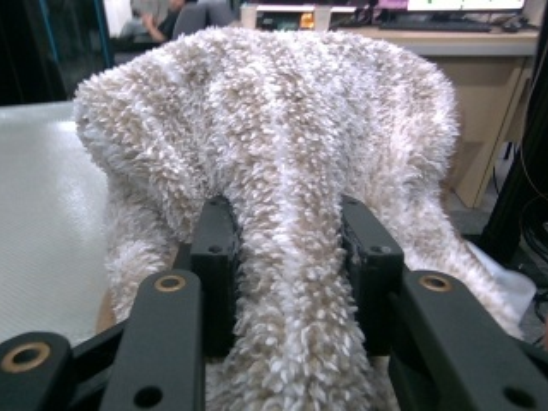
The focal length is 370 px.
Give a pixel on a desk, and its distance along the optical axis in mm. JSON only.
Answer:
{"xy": [490, 77], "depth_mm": 1531}

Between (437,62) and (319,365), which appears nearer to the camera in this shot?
(319,365)

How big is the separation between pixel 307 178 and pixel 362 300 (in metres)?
0.031

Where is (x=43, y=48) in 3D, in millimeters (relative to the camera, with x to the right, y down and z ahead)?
(-810, -552, 1251)

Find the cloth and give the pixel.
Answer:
(274, 129)

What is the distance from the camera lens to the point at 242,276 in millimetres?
83

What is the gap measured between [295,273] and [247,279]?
0.011 m

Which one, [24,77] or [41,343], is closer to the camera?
[41,343]

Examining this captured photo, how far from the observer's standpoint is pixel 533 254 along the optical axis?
1420 mm

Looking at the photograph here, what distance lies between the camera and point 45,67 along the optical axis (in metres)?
1.262

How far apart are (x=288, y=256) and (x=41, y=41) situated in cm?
153.7

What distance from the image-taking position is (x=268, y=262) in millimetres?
82

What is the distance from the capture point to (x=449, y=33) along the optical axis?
151.1 centimetres

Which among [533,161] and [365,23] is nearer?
[533,161]

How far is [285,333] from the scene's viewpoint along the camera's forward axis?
76 millimetres

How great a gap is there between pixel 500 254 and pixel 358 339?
1.583 meters

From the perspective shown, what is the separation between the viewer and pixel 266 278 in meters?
0.081

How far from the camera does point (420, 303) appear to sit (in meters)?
0.066

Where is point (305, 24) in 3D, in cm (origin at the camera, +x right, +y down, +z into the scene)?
(13.5, -77.9, 161.0)
